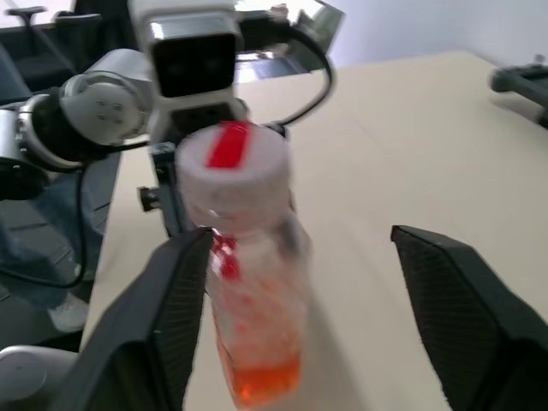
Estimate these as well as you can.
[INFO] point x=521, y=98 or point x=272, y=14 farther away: point x=521, y=98
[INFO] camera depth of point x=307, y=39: 187 millimetres
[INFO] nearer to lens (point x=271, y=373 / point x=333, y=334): point x=271, y=373
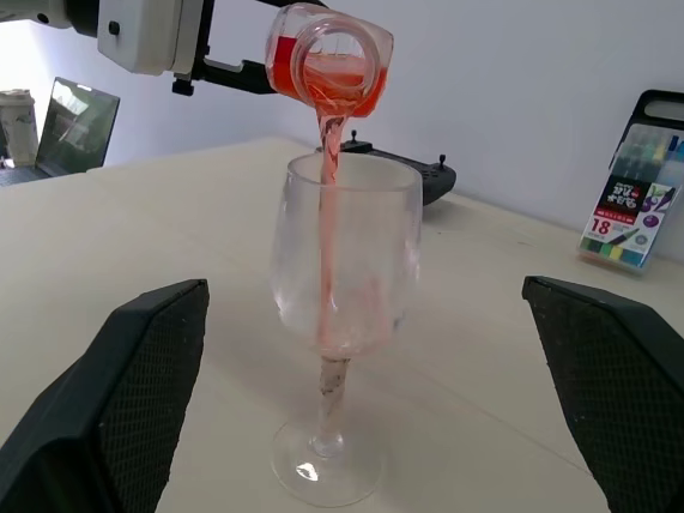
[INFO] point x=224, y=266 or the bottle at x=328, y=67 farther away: point x=224, y=266
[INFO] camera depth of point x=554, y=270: 505 millimetres
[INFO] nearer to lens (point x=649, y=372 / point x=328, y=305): point x=649, y=372
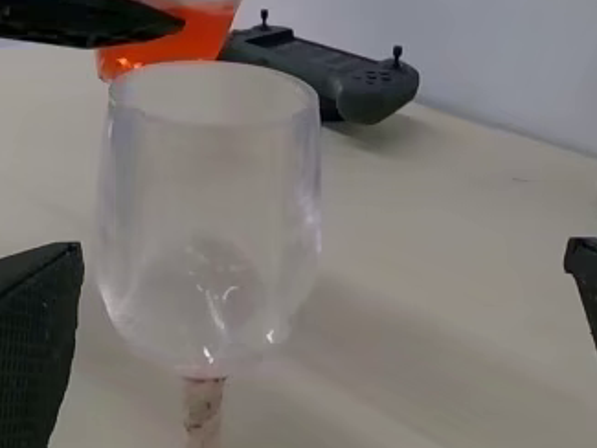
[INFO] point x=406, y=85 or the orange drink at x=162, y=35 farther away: point x=406, y=85
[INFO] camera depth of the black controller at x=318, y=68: 608 millimetres
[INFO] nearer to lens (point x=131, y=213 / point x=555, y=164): point x=131, y=213
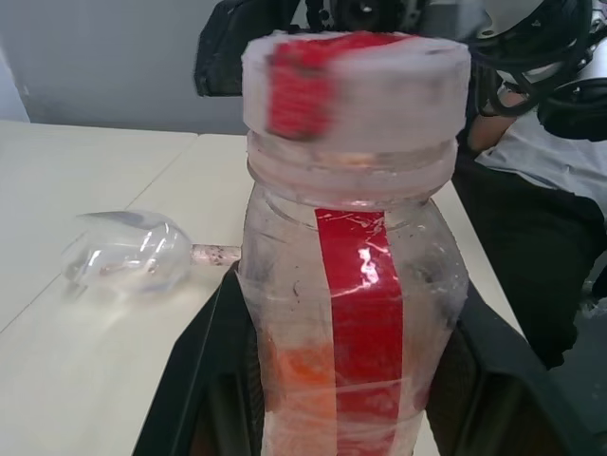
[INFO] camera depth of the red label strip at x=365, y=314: 59 millimetres
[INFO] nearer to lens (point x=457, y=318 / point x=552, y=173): point x=457, y=318
